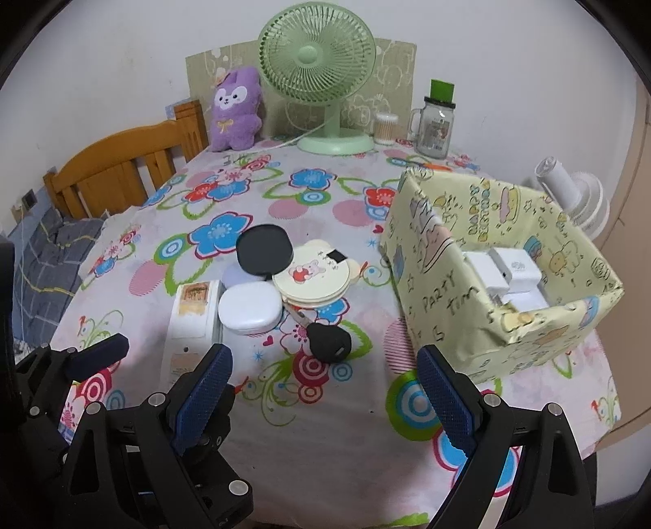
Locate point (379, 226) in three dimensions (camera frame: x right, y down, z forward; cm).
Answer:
(6.7, -6.3, 29.4)

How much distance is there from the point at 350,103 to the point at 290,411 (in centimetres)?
65.6

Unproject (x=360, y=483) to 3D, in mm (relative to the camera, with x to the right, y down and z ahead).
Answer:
(23, 130, 119)

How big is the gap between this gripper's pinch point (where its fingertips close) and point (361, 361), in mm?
63

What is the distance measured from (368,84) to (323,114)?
5.69 inches

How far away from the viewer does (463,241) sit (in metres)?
0.233

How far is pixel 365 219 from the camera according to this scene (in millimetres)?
302

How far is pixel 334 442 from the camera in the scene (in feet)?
0.457

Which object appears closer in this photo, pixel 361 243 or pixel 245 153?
pixel 361 243

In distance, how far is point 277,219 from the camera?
0.305 m

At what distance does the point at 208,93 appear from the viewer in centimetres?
48.5

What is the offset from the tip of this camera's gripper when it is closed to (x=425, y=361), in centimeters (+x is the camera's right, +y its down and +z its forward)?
(4.4, 0.1, -2.8)

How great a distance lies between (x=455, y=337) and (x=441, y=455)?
3.65 inches

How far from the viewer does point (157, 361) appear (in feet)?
0.571

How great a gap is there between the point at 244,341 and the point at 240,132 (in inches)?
19.70

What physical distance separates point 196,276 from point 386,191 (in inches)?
11.32

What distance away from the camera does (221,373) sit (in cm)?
9.9

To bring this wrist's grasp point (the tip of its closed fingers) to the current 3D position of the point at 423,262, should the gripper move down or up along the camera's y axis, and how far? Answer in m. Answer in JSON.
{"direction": "up", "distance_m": 0.047}

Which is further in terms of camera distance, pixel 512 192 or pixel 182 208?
pixel 182 208

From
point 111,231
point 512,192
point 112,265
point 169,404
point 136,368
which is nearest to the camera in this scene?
point 169,404

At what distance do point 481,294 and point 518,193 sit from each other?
0.192m

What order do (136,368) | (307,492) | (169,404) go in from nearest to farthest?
1. (169,404)
2. (307,492)
3. (136,368)

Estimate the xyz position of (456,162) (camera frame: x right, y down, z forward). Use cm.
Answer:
(30.9, -27.0, 47.8)

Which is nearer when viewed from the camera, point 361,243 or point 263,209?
point 361,243

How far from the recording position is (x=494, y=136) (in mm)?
517

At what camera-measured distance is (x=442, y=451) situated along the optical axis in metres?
0.128

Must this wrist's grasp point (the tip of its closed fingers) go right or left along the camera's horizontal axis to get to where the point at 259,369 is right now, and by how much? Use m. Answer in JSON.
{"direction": "left", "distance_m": 0.049}
